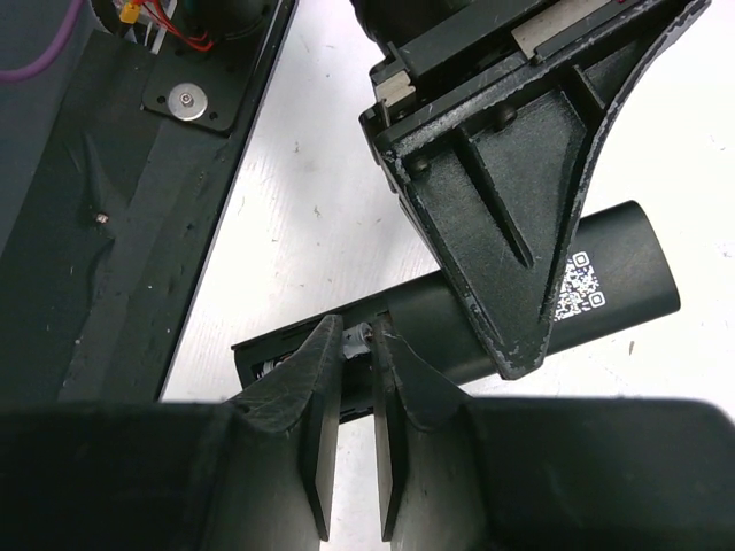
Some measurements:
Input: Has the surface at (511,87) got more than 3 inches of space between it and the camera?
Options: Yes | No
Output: Yes
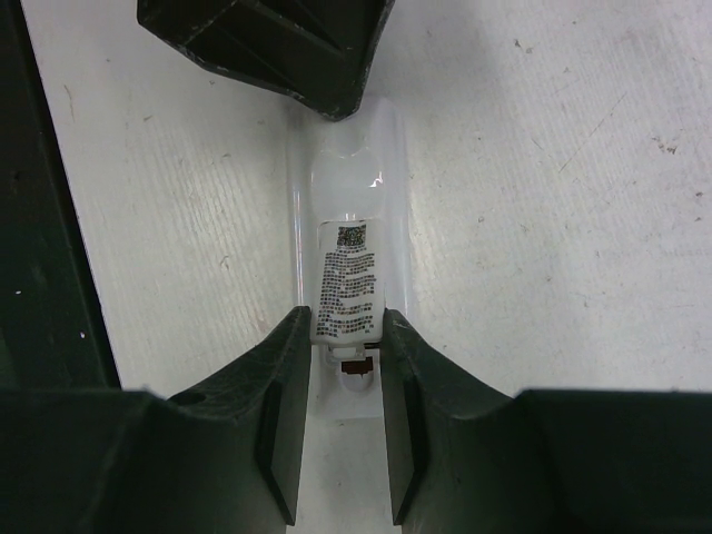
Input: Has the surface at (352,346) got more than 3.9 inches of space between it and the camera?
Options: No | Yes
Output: Yes
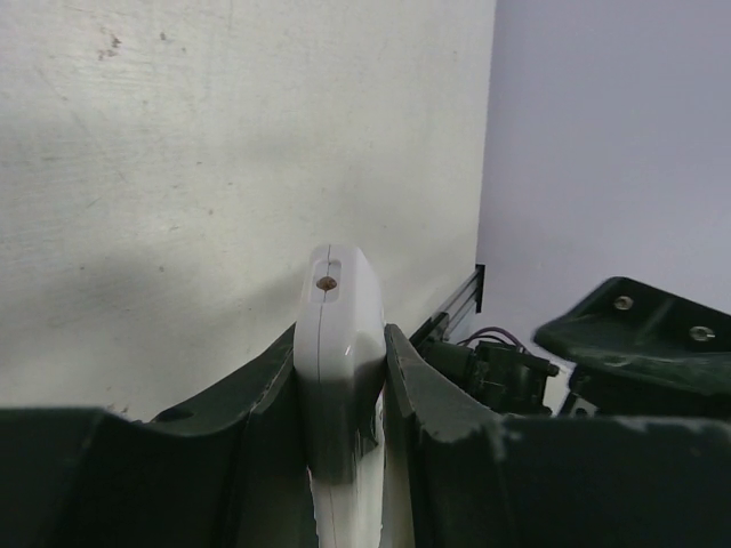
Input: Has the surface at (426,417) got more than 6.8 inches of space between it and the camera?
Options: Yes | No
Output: No
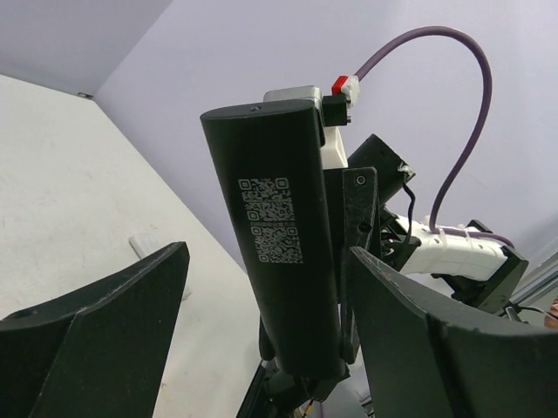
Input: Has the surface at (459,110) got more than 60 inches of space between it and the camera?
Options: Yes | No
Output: No
